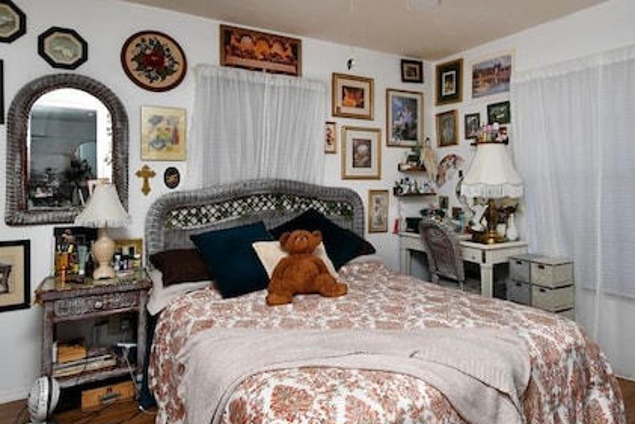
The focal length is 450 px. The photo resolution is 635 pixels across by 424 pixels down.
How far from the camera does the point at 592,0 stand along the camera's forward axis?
2.83 m

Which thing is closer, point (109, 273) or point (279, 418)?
point (279, 418)

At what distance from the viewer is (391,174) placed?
14.0ft

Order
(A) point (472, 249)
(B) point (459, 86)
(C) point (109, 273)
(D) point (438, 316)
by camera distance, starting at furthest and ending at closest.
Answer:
(B) point (459, 86)
(A) point (472, 249)
(C) point (109, 273)
(D) point (438, 316)

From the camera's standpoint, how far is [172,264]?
2.92 meters

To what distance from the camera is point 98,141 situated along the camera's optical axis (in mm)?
3064

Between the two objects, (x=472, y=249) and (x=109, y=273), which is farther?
(x=472, y=249)

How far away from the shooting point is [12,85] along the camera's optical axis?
284 centimetres

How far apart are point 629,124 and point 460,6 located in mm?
1375

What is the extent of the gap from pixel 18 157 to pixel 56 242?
0.57 m

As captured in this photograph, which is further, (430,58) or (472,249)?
(430,58)

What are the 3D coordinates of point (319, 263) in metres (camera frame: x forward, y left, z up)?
(2.78, -0.02, -0.31)

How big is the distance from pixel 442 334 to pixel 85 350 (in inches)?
84.3

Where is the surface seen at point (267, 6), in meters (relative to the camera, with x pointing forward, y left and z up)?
(3.06, 0.34, 1.44)

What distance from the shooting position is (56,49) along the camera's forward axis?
291cm

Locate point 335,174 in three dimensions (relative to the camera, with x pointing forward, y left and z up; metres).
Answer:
(3.94, -0.17, 0.35)

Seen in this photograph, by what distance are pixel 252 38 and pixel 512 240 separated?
8.62ft

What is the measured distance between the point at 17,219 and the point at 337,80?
100 inches

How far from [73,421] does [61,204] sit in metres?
1.29

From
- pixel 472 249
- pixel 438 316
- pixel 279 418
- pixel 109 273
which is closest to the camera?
pixel 279 418

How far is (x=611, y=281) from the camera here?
2978mm

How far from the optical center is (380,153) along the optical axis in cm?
416

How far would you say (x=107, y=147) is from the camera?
309 centimetres
